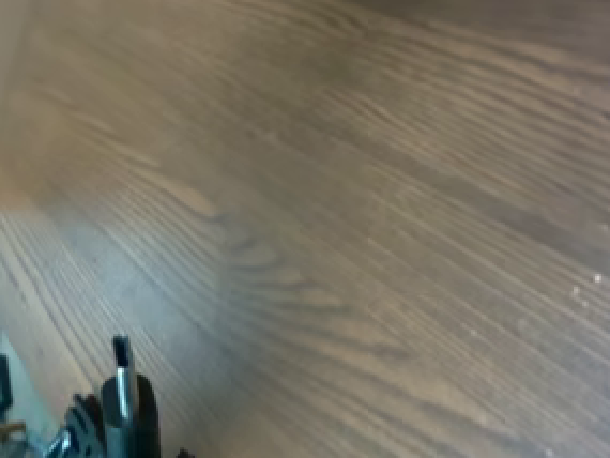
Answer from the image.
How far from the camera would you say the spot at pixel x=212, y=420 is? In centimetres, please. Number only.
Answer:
47.7
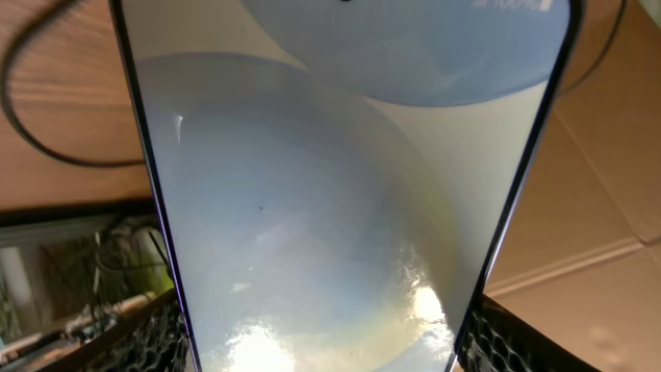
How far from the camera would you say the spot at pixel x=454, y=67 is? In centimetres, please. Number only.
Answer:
6.1
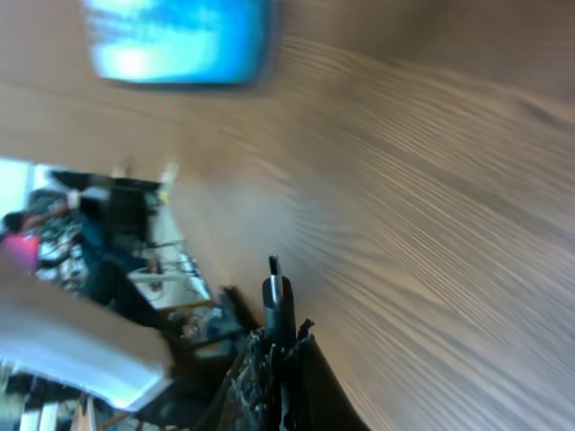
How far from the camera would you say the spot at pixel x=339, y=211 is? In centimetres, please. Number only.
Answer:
41.9
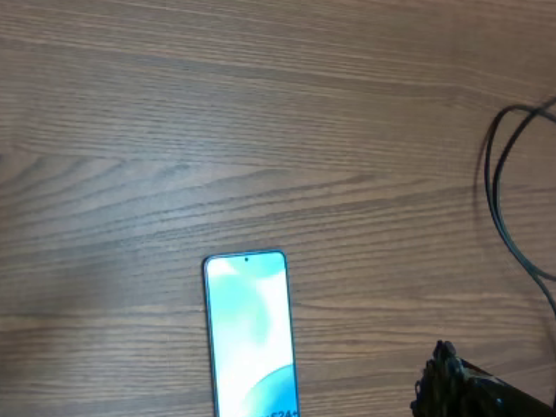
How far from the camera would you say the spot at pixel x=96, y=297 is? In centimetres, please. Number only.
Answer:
34.6
